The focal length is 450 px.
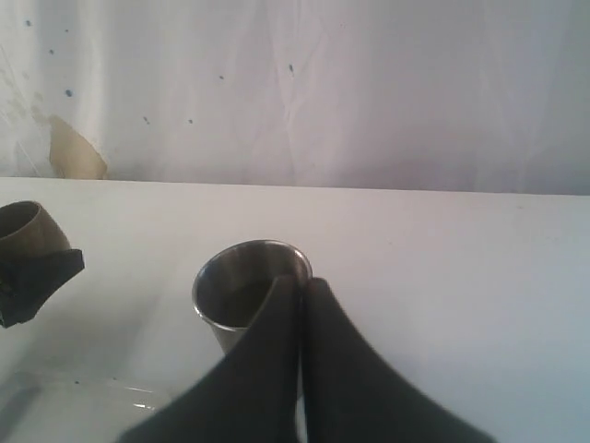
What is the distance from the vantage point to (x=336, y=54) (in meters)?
0.61

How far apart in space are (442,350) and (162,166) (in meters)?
0.56

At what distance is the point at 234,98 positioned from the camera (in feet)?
2.26

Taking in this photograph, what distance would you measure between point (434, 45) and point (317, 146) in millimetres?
217

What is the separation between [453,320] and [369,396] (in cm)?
40.8

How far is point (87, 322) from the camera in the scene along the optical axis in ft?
1.69

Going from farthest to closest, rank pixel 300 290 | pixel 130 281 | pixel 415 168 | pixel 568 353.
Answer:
pixel 415 168, pixel 130 281, pixel 568 353, pixel 300 290

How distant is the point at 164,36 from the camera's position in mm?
663

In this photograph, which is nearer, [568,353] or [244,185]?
[568,353]

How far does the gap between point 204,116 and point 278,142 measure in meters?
0.13

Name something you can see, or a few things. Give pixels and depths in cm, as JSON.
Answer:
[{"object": "tumbler", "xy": [235, 297], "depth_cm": 38.8}]

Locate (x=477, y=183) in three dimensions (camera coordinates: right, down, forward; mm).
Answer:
(266, -26, 663)

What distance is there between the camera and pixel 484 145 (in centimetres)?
62.9

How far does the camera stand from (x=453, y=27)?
0.56m

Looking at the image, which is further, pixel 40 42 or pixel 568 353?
pixel 40 42

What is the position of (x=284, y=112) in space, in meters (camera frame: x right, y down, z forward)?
(-0.014, -0.133, 0.679)

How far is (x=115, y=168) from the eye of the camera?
0.83m

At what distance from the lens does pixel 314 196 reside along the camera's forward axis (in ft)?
2.19
